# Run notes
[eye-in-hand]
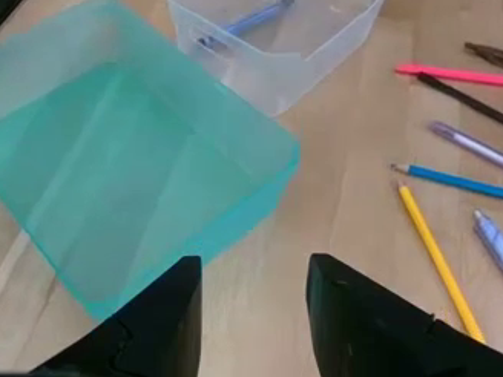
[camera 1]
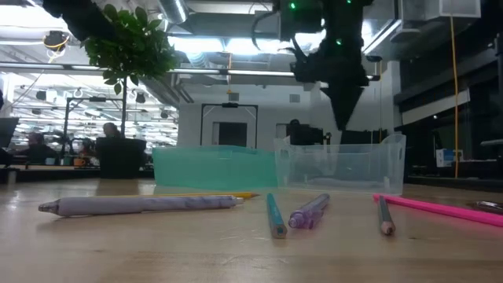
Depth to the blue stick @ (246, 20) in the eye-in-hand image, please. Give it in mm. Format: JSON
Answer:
{"estimate_mm": 534}
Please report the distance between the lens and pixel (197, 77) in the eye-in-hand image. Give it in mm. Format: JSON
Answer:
{"estimate_mm": 407}
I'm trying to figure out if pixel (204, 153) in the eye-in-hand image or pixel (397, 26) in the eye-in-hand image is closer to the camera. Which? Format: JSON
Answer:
{"estimate": "pixel (204, 153) in the eye-in-hand image"}
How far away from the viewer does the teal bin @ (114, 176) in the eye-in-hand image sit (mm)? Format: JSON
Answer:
{"estimate_mm": 411}
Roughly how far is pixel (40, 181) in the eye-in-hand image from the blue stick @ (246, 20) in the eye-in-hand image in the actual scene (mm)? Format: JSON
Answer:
{"estimate_mm": 277}
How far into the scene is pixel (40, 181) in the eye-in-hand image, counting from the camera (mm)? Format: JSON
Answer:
{"estimate_mm": 402}
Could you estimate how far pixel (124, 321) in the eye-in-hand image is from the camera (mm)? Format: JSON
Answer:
{"estimate_mm": 71}
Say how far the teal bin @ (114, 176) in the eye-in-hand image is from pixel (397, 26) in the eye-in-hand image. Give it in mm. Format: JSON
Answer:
{"estimate_mm": 348}
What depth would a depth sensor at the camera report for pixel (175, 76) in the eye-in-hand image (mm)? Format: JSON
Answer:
{"estimate_mm": 430}
